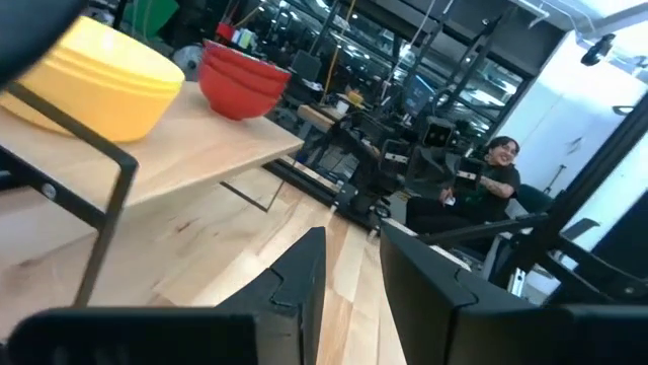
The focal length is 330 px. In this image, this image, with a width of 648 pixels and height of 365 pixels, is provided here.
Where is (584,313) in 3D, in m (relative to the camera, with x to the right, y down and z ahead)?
(0.028, 0.014, 0.035)

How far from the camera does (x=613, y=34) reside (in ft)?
11.542

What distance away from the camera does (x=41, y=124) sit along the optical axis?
7.92 inches

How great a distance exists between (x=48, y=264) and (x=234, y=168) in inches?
7.33

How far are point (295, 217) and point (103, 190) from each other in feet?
1.506

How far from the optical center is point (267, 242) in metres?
0.509

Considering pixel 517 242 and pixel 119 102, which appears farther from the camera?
pixel 517 242

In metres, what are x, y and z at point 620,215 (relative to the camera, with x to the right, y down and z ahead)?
(2.388, 0.239, 2.634)

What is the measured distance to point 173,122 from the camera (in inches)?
12.98

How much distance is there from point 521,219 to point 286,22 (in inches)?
170.93

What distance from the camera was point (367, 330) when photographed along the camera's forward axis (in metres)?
0.446

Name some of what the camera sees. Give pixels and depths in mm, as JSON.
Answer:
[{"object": "table", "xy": [218, 142], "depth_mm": 347}, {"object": "yellow bowls", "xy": [106, 81], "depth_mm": 196}]

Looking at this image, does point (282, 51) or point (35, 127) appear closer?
point (35, 127)

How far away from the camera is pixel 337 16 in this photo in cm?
413.9

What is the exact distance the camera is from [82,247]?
32.6 centimetres

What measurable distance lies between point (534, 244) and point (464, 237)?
0.475 feet

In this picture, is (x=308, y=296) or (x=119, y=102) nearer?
(x=308, y=296)

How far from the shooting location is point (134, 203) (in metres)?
0.192
